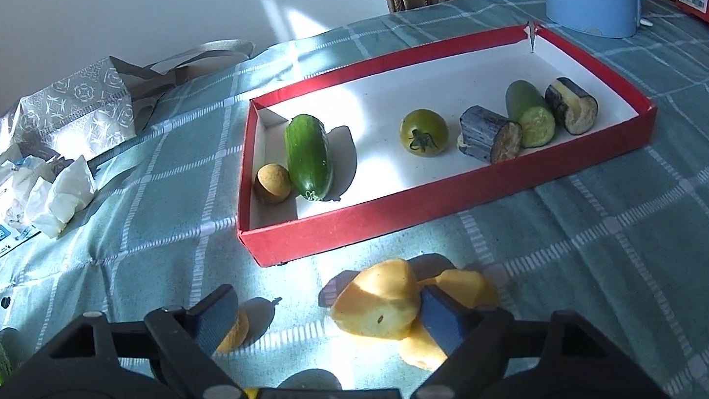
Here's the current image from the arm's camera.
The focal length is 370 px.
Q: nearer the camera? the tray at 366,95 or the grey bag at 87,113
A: The tray.
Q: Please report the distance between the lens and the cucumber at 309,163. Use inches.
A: 9.5in.
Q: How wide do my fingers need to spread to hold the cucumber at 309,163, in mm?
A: 30mm.
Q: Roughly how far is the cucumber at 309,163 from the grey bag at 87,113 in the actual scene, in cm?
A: 37.3cm.
